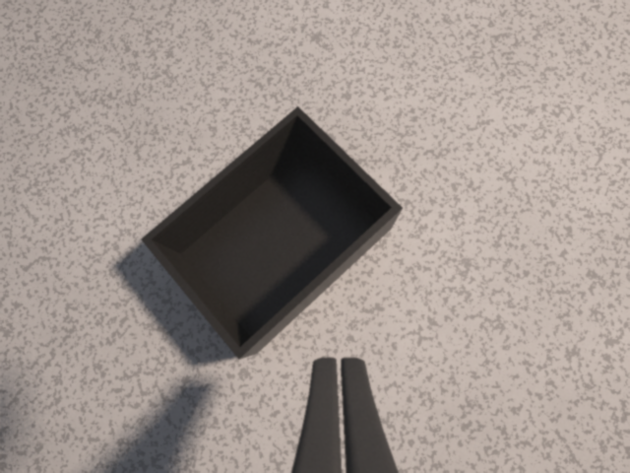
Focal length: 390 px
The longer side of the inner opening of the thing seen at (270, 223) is 7.9 cm.
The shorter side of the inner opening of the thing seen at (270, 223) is 5.6 cm.
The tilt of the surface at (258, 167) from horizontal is 90 deg.
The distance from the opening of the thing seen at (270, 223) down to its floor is 3.1 cm.
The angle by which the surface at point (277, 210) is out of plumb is 90 deg.
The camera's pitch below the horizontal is 77 deg.
